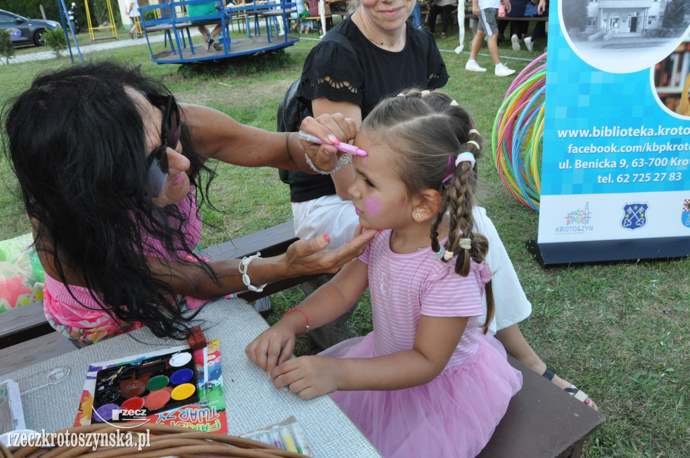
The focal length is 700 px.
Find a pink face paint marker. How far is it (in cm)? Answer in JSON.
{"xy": [339, 146], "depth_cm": 109.5}
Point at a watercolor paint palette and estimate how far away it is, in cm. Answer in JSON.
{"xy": [147, 384], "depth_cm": 89.2}
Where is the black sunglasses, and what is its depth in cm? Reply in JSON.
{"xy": [166, 142], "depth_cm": 107.1}
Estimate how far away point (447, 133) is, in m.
1.061
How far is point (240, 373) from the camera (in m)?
0.915
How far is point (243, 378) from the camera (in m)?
0.906
